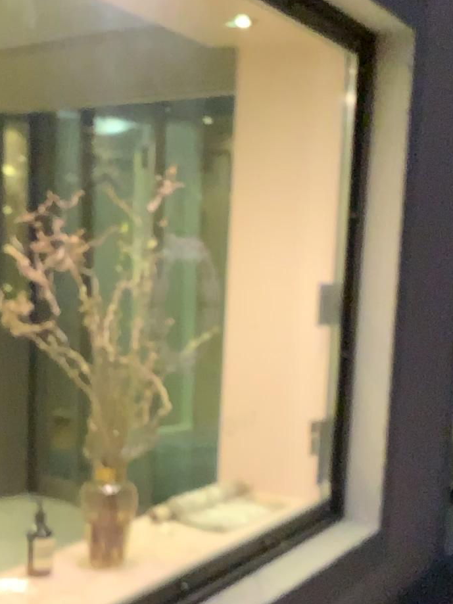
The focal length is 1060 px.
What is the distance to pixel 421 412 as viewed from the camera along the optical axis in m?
4.11

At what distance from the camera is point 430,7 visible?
3872 millimetres

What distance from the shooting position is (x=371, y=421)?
12.1ft

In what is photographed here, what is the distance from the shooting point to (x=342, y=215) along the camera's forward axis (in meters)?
3.70

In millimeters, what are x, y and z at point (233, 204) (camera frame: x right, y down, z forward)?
(28, -347, 3887)

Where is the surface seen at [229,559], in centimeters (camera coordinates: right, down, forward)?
(1, 74, 298)

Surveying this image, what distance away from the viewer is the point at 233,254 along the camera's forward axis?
3869mm

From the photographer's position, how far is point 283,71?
12.5 feet

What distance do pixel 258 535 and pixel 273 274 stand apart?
3.39ft

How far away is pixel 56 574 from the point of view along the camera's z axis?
2.69 metres

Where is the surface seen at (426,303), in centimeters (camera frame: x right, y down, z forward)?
(76, 1, 404)

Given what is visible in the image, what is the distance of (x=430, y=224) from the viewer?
4.02 m

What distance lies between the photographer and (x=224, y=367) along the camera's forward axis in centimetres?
390
